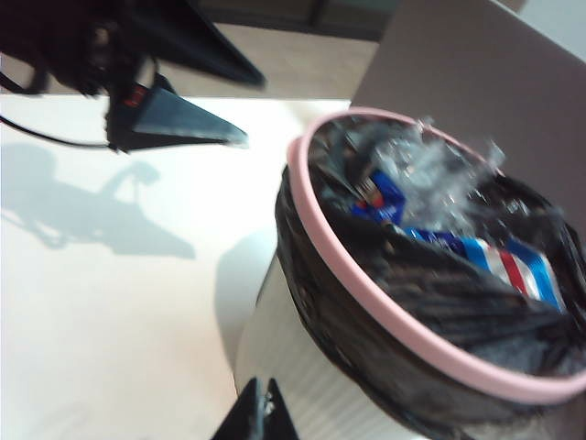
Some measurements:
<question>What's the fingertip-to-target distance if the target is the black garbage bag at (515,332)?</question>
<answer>About 0.19 m</answer>
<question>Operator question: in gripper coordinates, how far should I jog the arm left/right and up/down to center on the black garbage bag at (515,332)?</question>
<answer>Right: 0.13 m and down: 0.09 m</answer>
